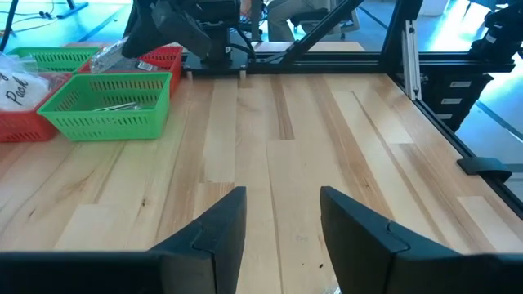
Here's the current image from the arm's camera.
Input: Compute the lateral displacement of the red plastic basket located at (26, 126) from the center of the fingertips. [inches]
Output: left: 13.0
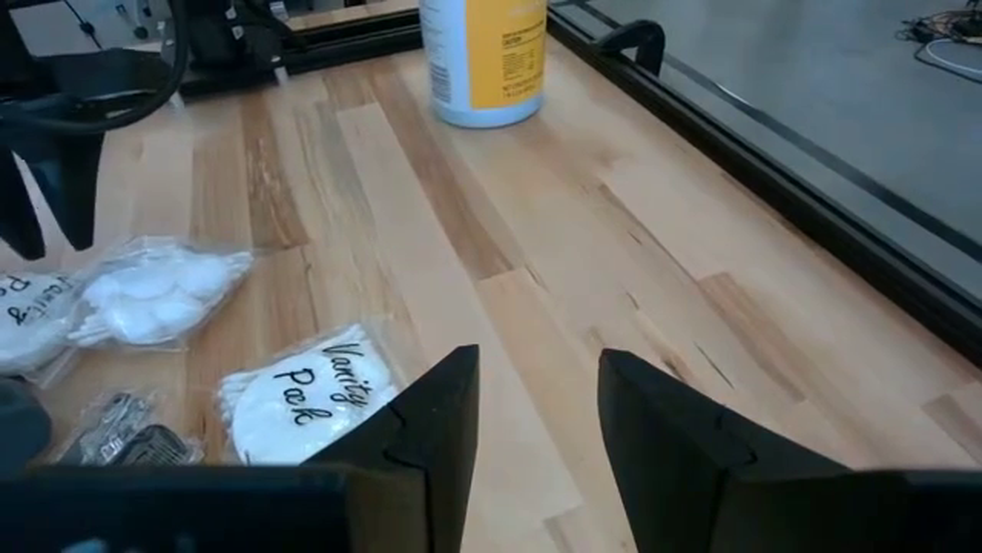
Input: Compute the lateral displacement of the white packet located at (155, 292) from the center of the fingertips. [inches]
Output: left: 8.2
